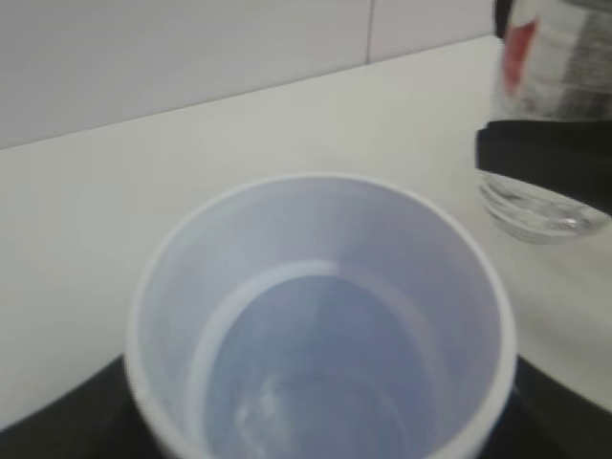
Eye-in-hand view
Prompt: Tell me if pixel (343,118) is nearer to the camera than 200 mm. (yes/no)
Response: No

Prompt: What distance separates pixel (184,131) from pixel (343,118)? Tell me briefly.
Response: Straight line: 144 mm.

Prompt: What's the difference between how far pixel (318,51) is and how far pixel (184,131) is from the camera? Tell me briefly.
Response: by 64 mm

